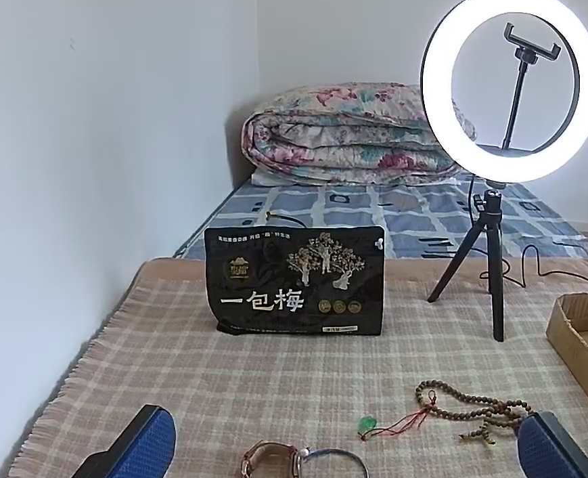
> The spot at [164, 1] closer than 120cm to the lens?
Yes.
> Looking at this photo, what's the depth of the spot at [448, 55]? In centimeters, please.
40.8cm.
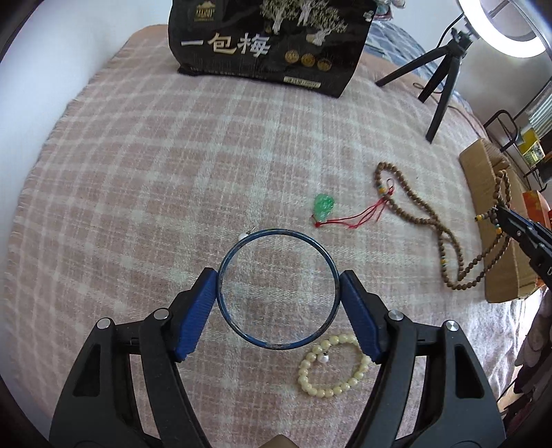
> The spot at [346, 195] closer than 26cm to the lens?
Yes.
> Looking at this photo, what's the depth of the spot at [393, 301]? In centimeters, please.
16.0cm.
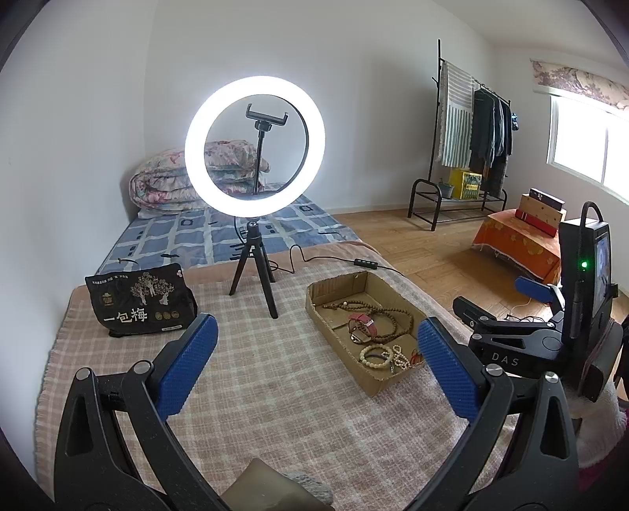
> The spot at [331, 264] closer than 42cm to the lens?
No.
> Looking at this photo, what's the depth of the spot at [386, 326]? In centimeters, please.
47.2cm.
